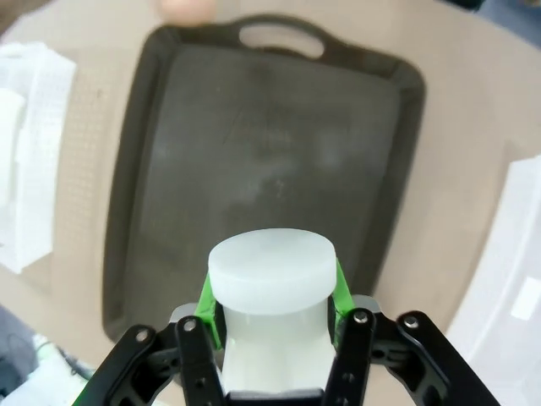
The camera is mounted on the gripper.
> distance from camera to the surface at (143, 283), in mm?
About 337 mm from the camera.
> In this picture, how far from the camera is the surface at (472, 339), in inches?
About 11.2 in from the camera.
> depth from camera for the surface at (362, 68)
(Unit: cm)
Somewhere near 26.1 cm.
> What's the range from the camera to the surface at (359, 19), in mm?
It's about 262 mm away.
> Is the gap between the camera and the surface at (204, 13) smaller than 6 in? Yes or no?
No.
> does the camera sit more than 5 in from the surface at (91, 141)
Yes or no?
Yes.
